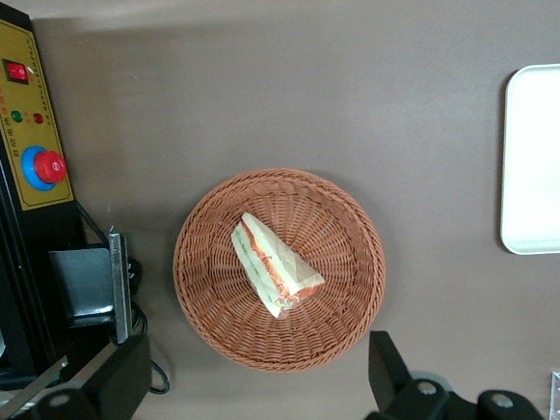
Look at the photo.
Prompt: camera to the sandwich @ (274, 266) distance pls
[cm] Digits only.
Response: 46.4

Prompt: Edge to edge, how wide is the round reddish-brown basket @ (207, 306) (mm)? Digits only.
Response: 292

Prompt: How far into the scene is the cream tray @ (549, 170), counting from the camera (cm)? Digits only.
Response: 53.6

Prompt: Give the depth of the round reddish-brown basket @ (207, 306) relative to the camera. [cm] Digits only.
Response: 55.1

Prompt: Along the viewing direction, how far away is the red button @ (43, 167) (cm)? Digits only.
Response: 48.1

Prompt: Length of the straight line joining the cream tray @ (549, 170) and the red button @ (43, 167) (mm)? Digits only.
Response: 693

